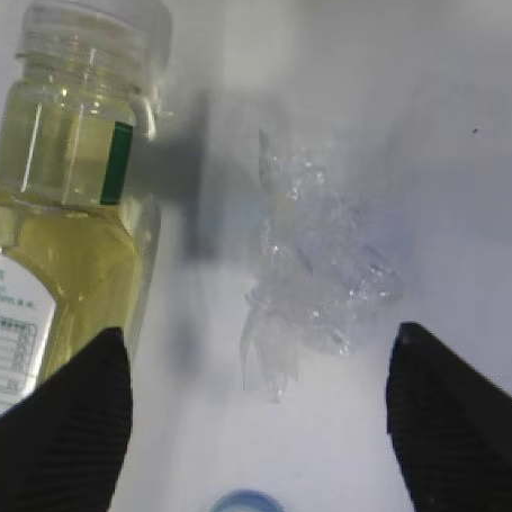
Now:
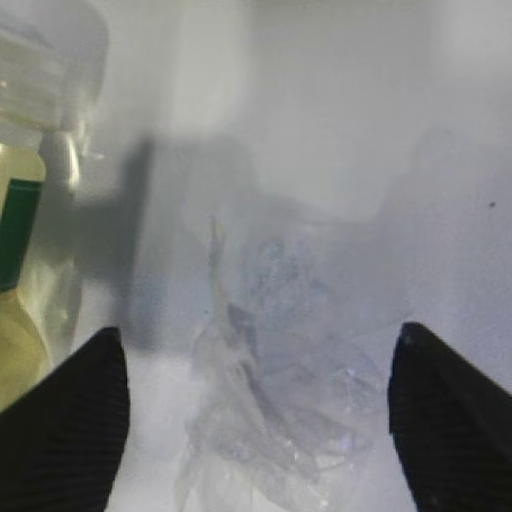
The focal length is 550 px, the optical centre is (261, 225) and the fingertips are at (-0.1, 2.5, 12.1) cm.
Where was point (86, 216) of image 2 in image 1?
[162, 159]
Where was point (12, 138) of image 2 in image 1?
[114, 94]
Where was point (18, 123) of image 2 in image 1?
[117, 82]
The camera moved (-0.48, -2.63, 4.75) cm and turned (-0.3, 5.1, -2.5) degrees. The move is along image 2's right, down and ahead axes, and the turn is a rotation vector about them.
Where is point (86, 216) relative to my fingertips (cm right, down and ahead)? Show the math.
Match in image 1: (162, 159)
Lens distortion: small
With the camera's turn undone = (162, 159) rotated by (0.3, -5.1, 2.5) degrees = (114, 149)
Disparity in y = 149 - 216 = -67 px
Pixels from centre = 149 - 225 = -76 px
Depth = (focal length * move down - pixels from centre * move ahead) / disparity = (550 * (-2.63) - (-76) * 4.75) / (-67) = (-1446.5 - (-361)) / (-67) = -1085.5 / (-67) = 16.2 cm
Right of the camera = (x - centre x) * depth / focal length = (86 - 261) * 16.2 / 550 = -5.2 cm
Down from the camera = (y - centre y) * depth / focal length = (216 - 225) * 16.2 / 550 = -0.3 cm
From the fingertips = (right, down, depth) - fingertips = (-5.2, -0.3, 16.2) - (-0.1, 2.5, 12.1) = (-5.1, -2.8, 4.1) cm
Between the fingers? no
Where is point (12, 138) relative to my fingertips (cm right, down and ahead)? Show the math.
Match in image 1: (114, 94)
Lens distortion: small
With the camera's turn undone = (114, 94) rotated by (0.3, -5.1, 2.5) degrees = (66, 80)
Disparity in y = 80 - 138 = -58 px
Pixels from centre = 80 - 225 = -145 px
Depth = (focal length * move down - pixels from centre * move ahead) / disparity = (550 * (-2.63) - (-145) * 4.75) / (-58) = (-1446.5 - (-688.75)) / (-58) = -757.75 / (-58) = 13.1 cm
Right of the camera = (x - centre x) * depth / focal length = (12 - 261) * 13.1 / 550 = -5.9 cm
Down from the camera = (y - centre y) * depth / focal length = (138 - 225) * 13.1 / 550 = -2.1 cm
From the fingertips = (right, down, depth) - fingertips = (-5.9, -2.1, 13.1) - (-0.1, 2.5, 12.1) = (-5.8, -4.6, 1.0) cm
Between the fingers? no
